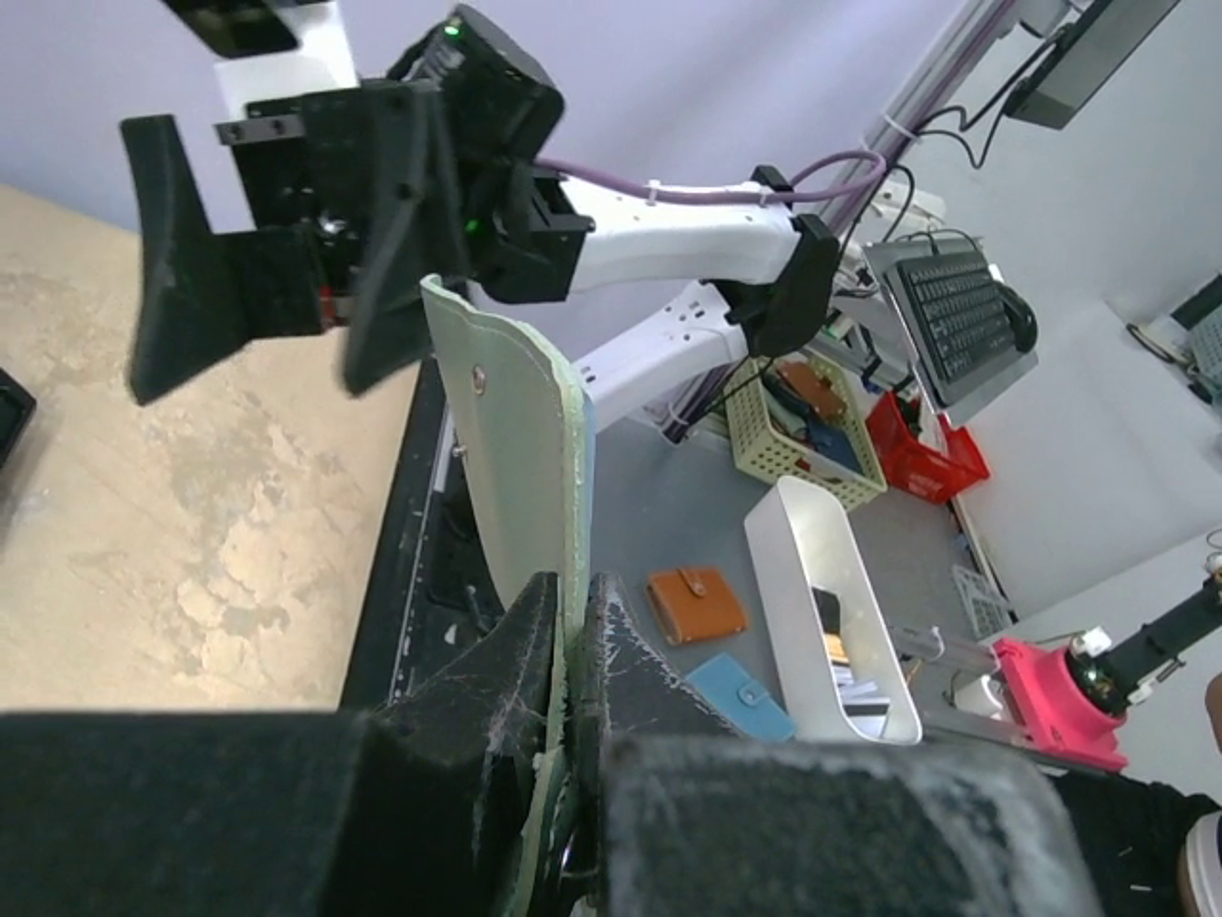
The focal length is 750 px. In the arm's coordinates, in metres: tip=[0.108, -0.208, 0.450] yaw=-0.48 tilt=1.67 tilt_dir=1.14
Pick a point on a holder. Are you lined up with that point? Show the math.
Holder: pixel (512, 461)
Where the gripper would land, going straight down: below the image
Error right in the image ≈ -0.019 m
Error up in the image ≈ 0.025 m
Image right, in the arm's axes = (cos(yaw), sin(yaw)) = (cos(-0.48), sin(-0.48)) = (0.887, -0.462)
Image up, in the arm's axes = (-sin(yaw), cos(yaw)) = (0.462, 0.887)
Move = error right × image right + error up × image up = -0.019 × (0.887, -0.462) + 0.025 × (0.462, 0.887) = (-0.005, 0.031) m
Target = tip + move = (0.108, -0.208) + (-0.005, 0.031) = (0.103, -0.177) m
Length of the move = √((-0.005)² + 0.031²) = 0.031 m
Lined up (within 0.02 m)? 0.031 ≥ 0.02, so no
